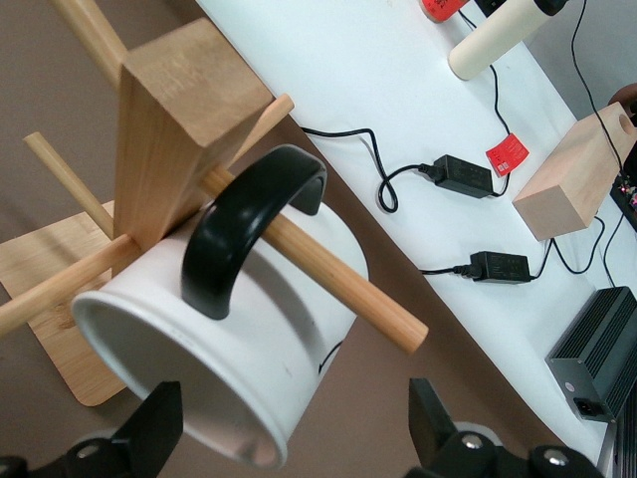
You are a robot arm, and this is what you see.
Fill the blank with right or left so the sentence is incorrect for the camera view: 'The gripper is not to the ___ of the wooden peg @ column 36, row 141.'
Right
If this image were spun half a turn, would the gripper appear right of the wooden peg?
No
